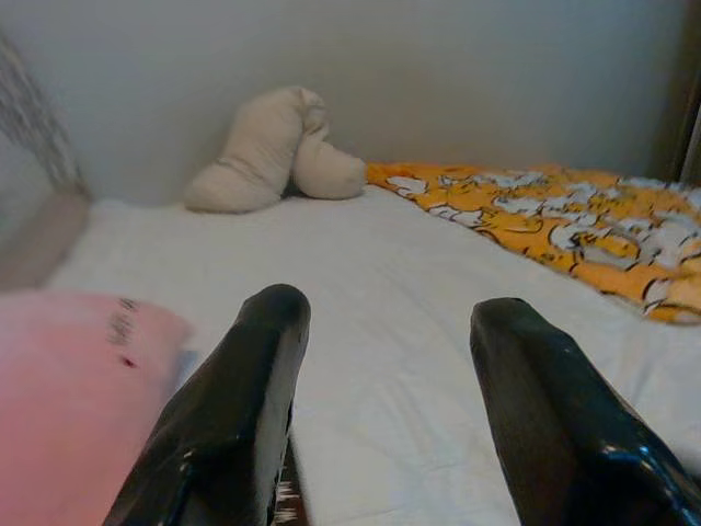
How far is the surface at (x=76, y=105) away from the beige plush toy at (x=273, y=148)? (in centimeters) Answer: 45.1 centimeters.
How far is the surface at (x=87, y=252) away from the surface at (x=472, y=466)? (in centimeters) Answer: 73.7 centimeters.
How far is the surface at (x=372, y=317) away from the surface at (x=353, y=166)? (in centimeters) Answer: 63.5 centimeters.
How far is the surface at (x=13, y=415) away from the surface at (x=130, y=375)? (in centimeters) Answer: 7.6 centimeters.
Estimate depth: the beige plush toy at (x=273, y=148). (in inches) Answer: 42.0 inches.
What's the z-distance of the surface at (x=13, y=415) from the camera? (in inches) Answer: 9.0 inches.
